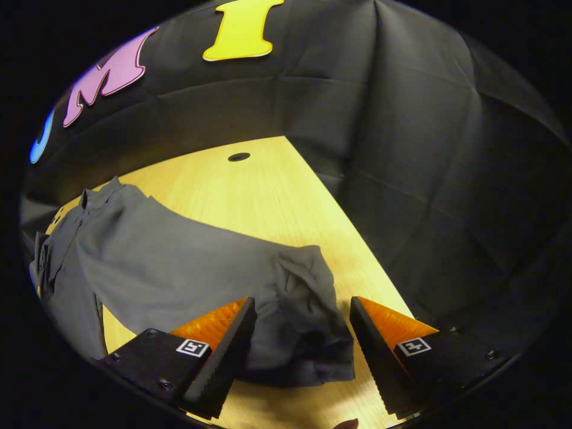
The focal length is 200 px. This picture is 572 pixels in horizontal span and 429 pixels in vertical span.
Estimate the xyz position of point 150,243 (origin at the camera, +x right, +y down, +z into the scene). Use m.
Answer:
(-0.174, 0.040, 0.198)

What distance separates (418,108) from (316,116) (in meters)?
0.273

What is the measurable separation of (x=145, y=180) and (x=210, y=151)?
0.629 feet

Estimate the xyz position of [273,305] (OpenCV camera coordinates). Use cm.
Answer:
(-1.2, 8.4, 13.9)

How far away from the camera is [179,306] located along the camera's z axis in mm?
138

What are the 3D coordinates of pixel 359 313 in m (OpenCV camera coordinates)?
(0.047, 0.073, 0.102)

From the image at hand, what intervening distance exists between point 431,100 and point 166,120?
0.621 metres

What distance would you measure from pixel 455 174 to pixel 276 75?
1.584 ft

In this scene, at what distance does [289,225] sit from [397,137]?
34.8cm

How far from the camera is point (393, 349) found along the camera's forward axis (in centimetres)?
5.7

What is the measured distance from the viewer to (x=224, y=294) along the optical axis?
151 mm

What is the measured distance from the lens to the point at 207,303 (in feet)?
0.469

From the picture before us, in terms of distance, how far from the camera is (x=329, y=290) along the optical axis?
0.145 meters

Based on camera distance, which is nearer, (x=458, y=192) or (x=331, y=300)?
(x=331, y=300)

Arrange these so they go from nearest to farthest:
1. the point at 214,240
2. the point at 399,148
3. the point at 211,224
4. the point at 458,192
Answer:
the point at 214,240, the point at 211,224, the point at 458,192, the point at 399,148

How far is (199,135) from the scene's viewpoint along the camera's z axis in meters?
0.448

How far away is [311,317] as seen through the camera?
0.414 feet

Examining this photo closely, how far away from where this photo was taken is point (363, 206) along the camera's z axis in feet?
1.661

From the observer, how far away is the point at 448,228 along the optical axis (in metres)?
0.313

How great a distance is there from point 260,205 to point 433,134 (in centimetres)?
37.6

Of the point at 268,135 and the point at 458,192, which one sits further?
the point at 268,135

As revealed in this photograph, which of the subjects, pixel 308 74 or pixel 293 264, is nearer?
pixel 293 264

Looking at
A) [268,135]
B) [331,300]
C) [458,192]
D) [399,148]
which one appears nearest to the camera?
[331,300]
